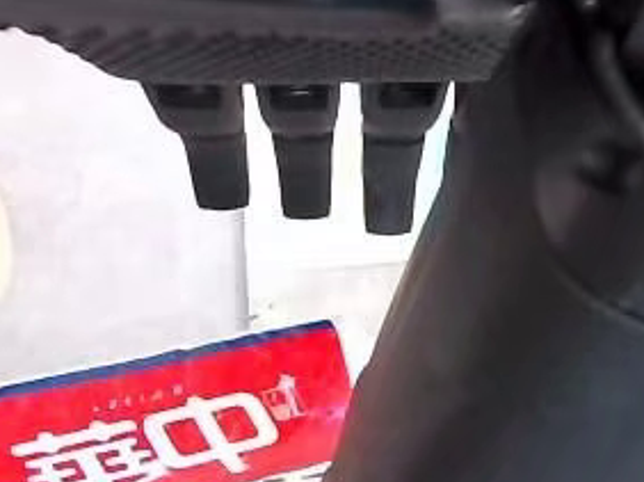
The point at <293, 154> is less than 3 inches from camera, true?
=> no
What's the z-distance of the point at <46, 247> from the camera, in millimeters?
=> 626 millimeters
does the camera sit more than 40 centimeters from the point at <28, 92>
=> yes
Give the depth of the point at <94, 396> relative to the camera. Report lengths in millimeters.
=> 142 millimeters
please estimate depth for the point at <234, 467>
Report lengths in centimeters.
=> 14 centimeters
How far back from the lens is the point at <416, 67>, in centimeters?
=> 10 centimeters
